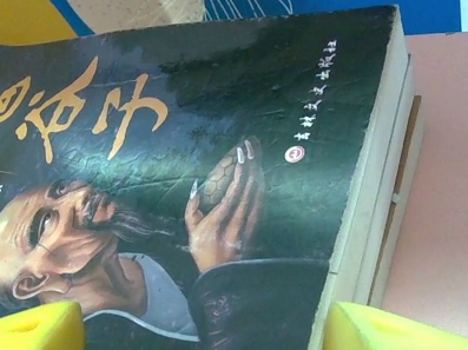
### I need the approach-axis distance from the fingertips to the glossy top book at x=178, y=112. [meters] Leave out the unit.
0.073

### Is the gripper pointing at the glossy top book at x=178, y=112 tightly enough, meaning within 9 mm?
No.

